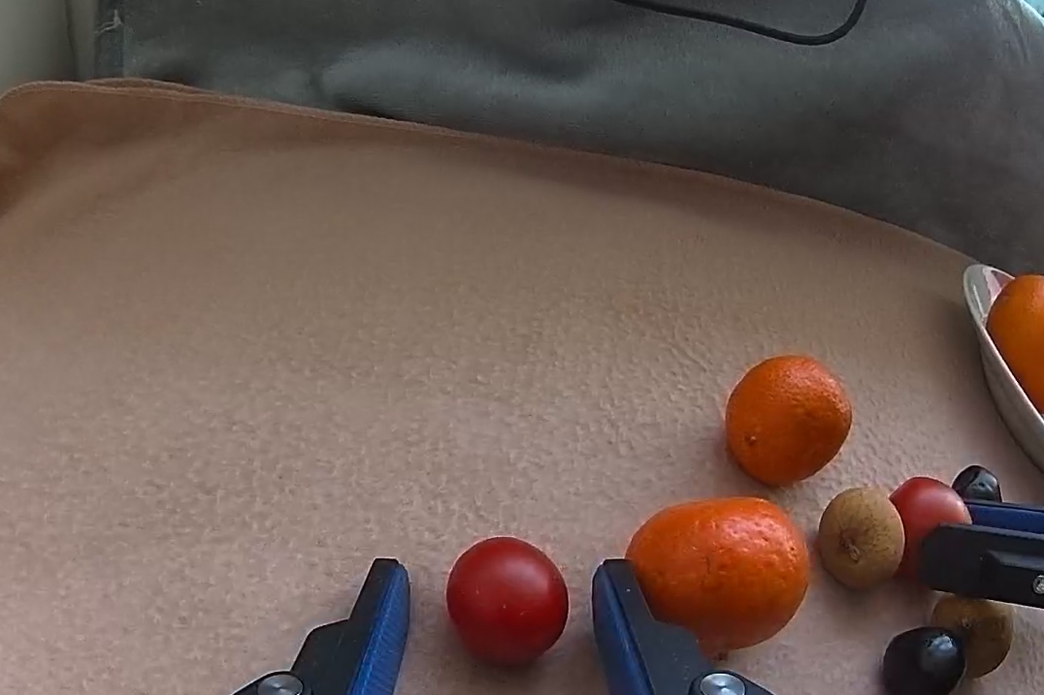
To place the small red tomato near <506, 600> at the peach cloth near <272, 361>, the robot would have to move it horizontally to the left in the image.
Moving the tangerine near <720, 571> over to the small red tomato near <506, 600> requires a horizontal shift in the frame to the left.
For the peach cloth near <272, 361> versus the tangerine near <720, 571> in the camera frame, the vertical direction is up.
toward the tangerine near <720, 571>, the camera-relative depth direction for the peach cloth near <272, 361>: closer
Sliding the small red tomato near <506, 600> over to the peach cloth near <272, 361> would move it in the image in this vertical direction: up.
